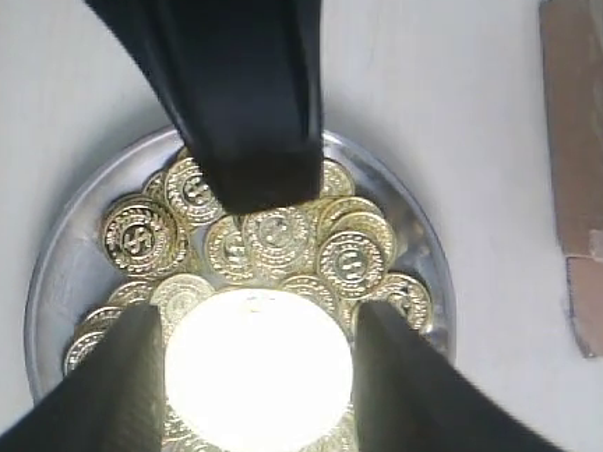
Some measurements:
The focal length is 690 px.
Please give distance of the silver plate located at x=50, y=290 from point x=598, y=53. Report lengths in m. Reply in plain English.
Around 0.271 m, point to point.

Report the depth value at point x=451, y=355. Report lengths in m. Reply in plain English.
Somewhere near 0.351 m.

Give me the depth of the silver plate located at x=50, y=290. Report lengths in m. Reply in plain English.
It's roughly 0.321 m from the lens.

